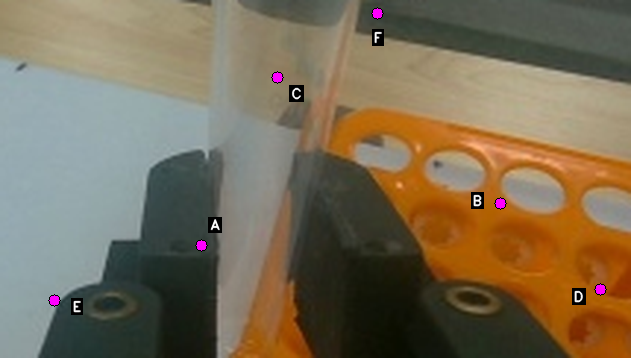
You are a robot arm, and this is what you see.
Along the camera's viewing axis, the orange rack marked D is 0.186 meters out.
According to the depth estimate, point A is 0.078 meters from the camera.
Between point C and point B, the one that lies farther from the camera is point B.
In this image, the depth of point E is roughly 0.217 meters.
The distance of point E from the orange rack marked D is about 0.173 meters.
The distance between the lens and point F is 1.531 meters.
